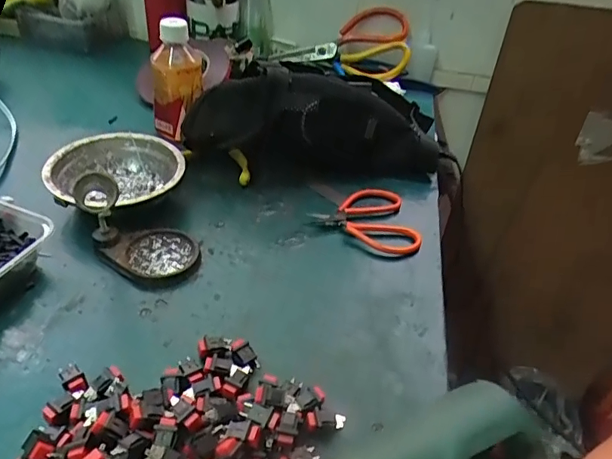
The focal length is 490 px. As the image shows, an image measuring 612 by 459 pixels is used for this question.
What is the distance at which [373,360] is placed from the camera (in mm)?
366

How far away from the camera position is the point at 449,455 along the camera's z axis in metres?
0.182

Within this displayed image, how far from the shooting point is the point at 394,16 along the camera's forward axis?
59.4cm

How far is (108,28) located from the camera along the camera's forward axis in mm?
781

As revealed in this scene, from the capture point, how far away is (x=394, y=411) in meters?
0.333

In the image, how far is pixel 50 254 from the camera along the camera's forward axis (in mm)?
434

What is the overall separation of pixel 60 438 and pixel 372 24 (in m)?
0.586

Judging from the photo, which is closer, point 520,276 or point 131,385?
point 131,385

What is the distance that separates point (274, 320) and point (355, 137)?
232 mm

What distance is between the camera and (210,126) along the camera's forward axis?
20.12 inches

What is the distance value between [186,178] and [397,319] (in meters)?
0.262

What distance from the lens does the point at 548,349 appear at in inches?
41.53

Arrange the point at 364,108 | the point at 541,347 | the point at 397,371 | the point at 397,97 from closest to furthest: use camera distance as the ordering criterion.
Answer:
the point at 397,371, the point at 364,108, the point at 397,97, the point at 541,347

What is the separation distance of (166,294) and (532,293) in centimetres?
78.8

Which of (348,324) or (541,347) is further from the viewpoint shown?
(541,347)

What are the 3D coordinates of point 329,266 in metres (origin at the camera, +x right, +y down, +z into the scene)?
(0.022, 0.034, 0.455)

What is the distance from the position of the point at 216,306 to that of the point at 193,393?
0.089 metres

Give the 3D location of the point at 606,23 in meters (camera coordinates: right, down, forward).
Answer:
(0.305, -0.210, 0.499)

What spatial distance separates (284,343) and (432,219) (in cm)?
22.0

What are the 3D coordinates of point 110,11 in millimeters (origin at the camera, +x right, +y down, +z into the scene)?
(-315, -351, 793)

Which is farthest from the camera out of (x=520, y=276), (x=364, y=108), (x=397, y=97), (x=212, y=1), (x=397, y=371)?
(x=520, y=276)

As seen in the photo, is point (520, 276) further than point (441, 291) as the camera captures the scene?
Yes

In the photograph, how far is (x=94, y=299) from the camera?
15.52 inches
